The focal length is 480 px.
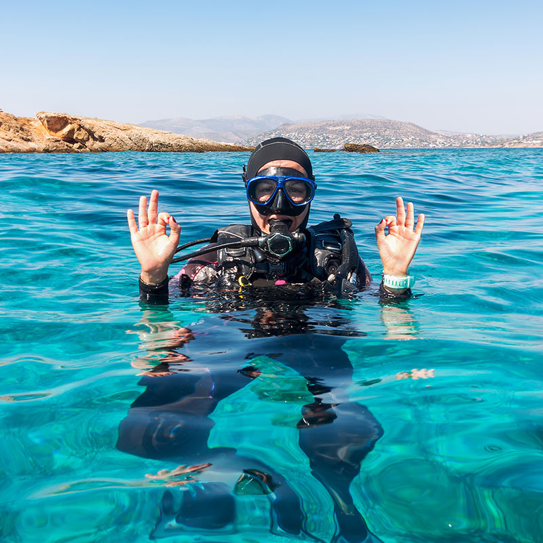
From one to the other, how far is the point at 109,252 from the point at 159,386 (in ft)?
13.2

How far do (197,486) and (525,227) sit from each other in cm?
710

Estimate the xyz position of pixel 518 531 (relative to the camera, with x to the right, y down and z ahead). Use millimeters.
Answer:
(736, 777, 1446)

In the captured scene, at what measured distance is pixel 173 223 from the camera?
294cm

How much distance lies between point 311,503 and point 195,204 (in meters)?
7.94

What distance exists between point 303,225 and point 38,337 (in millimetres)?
1928

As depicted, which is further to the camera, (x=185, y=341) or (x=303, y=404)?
(x=185, y=341)

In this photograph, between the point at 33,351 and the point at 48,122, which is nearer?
the point at 33,351

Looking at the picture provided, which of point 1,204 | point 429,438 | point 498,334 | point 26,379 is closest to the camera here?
point 429,438

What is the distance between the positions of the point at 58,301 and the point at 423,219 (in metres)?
2.88

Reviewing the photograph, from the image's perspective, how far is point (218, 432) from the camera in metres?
1.94

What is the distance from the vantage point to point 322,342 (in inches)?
106

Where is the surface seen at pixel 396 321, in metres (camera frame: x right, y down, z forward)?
(0.82, 0.33, 3.19)

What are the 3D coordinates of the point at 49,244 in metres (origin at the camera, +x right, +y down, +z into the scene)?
(-2.69, -0.33, 5.87)

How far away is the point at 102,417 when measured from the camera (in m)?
2.07

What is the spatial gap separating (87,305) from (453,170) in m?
16.4

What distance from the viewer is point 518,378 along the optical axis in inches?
95.3

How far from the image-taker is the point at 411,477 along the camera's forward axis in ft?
5.47

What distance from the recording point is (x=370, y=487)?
164cm

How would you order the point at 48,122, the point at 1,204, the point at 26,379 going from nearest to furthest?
the point at 26,379
the point at 1,204
the point at 48,122

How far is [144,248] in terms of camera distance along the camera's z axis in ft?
9.89

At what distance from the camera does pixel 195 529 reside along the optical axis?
144 centimetres

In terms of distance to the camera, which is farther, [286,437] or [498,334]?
[498,334]
